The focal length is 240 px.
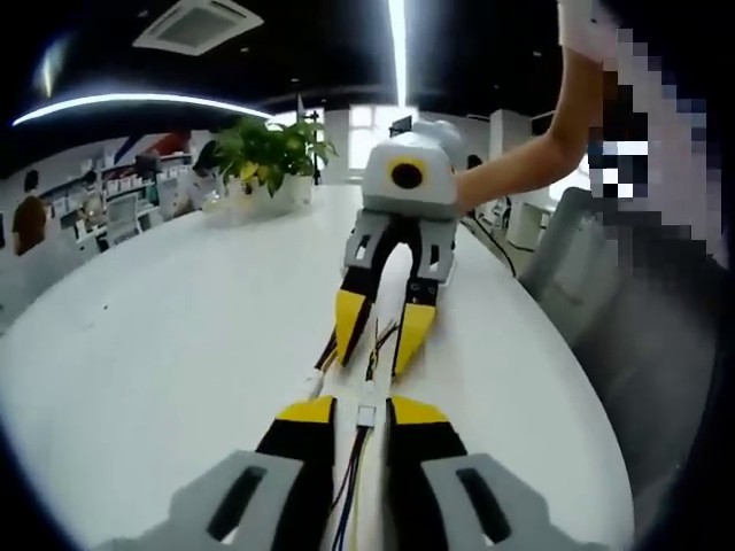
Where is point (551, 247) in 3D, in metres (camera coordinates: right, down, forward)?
(0.265, -0.052, 0.271)

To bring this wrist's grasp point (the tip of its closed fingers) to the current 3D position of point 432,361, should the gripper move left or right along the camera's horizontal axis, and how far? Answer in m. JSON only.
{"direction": "right", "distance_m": 0.054}

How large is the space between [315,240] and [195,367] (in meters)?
0.340

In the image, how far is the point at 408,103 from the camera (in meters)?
3.979

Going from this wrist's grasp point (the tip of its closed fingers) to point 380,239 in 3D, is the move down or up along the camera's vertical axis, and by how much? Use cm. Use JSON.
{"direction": "up", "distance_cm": 8.6}

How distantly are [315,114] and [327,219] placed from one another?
5.725 feet

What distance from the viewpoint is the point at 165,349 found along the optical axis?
16.4cm

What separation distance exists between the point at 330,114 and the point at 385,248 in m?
5.428

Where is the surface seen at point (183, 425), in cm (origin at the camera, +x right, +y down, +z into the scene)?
(-12.2, 9.4, 10.5)

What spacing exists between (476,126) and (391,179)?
560.3cm

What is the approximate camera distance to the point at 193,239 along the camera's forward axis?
19.44 inches

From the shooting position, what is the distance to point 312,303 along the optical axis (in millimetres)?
251

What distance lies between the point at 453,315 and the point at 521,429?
140 millimetres

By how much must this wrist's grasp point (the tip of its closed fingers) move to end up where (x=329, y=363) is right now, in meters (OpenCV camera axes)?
(-0.026, 0.008, 0.047)

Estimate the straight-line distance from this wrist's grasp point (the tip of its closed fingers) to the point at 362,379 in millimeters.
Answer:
42

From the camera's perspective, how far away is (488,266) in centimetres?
36.0

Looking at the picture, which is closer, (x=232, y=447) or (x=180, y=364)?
(x=232, y=447)

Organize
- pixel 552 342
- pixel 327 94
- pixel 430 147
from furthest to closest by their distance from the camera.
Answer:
1. pixel 327 94
2. pixel 552 342
3. pixel 430 147

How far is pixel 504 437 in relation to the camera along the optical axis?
0.110 meters

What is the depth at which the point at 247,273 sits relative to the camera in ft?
1.031

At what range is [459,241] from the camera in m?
0.477

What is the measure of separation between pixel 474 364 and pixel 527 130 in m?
5.393

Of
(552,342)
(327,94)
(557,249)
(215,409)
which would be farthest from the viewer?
(327,94)

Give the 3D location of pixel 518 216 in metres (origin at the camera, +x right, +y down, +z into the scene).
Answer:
(2.315, -1.032, 3.085)

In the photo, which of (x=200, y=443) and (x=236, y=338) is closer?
(x=200, y=443)

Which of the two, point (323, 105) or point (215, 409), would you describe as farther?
point (323, 105)

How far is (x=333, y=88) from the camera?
142.23 inches
